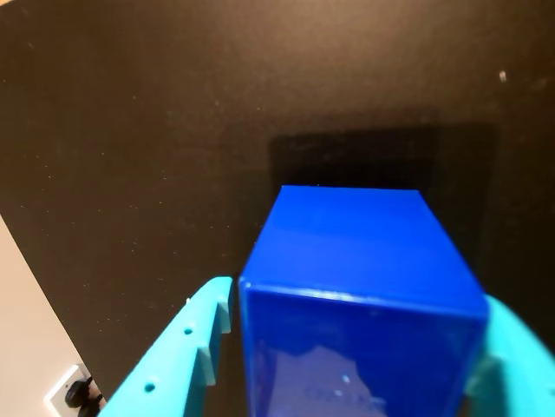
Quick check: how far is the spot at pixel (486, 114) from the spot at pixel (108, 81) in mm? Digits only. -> 156
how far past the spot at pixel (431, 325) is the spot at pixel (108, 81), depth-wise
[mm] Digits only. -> 65
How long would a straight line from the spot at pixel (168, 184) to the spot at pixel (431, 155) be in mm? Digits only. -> 121
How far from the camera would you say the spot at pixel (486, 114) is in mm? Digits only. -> 112
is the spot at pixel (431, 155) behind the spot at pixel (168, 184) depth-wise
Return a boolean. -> false
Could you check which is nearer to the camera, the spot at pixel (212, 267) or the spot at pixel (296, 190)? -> spot at pixel (296, 190)
